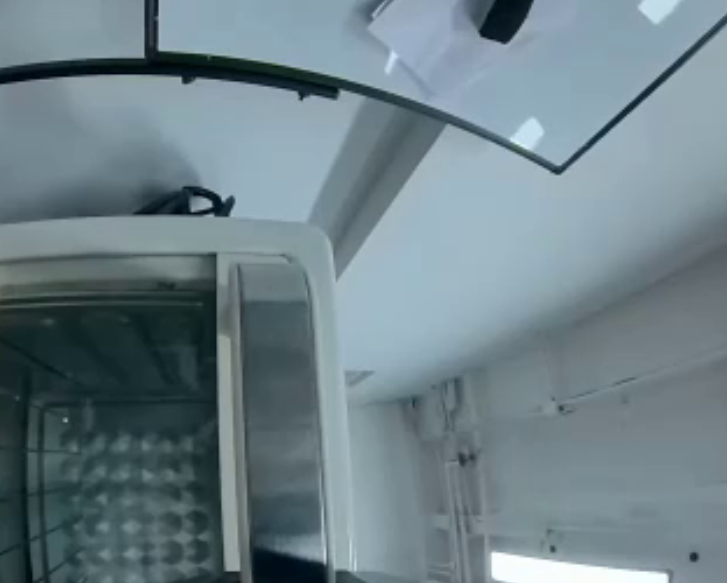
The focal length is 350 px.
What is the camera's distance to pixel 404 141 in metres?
1.048

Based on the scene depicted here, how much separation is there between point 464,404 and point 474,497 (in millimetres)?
781

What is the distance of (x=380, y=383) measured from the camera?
110.39 inches

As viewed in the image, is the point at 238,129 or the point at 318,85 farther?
the point at 238,129

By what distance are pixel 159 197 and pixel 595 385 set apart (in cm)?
233.0

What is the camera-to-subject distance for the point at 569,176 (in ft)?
3.518

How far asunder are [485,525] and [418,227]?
2357 millimetres

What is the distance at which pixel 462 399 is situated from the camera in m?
2.795

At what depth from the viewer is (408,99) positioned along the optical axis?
2.183ft

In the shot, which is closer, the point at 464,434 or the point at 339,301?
the point at 339,301

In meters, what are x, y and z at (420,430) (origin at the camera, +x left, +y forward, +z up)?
(-0.579, 3.187, -1.271)

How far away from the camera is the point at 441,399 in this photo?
2974 millimetres

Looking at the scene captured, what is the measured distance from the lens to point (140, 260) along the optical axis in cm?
12.0

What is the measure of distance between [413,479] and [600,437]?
5.722ft

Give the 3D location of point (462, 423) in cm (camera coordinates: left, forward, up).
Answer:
(-83.1, 272.9, -101.4)

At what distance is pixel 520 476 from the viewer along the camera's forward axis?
93.20 inches

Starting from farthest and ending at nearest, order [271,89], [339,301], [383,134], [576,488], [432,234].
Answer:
[576,488]
[339,301]
[432,234]
[383,134]
[271,89]
